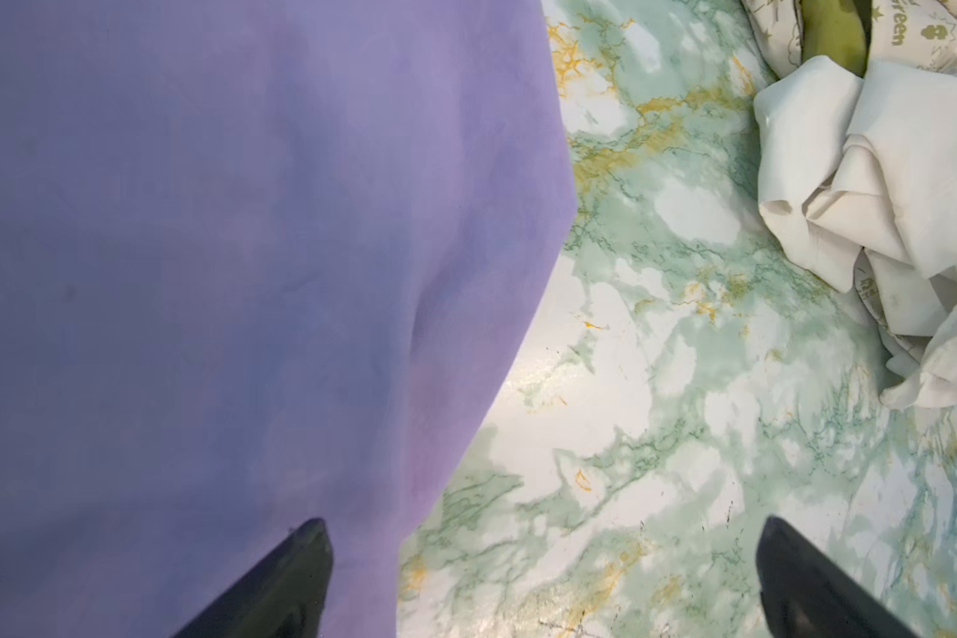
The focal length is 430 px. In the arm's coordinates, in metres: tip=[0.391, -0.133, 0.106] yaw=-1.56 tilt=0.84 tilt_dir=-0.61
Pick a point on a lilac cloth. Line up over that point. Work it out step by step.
Lilac cloth: pixel (235, 199)
Where the gripper would land: (424, 483)
Offset right in the picture ≈ -0.063 m
Offset up in the picture ≈ 0.079 m
Picture right, in the arm's axes = (cos(yaw), sin(yaw)) = (cos(-1.56), sin(-1.56)) = (0.011, -1.000)
Picture up, in the arm's axes = (-sin(yaw), cos(yaw)) = (1.000, 0.011)
Move = offset right × picture right + offset up × picture up = -0.063 × (0.011, -1.000) + 0.079 × (1.000, 0.011) = (0.078, 0.064) m
New position = tip + move = (0.391, -0.133) + (0.078, 0.064) = (0.469, -0.069) m
Distance to move = √(0.078² + 0.064²) = 0.101 m
Already lined up (within 0.02 m)? 0.101 ≥ 0.02, so no
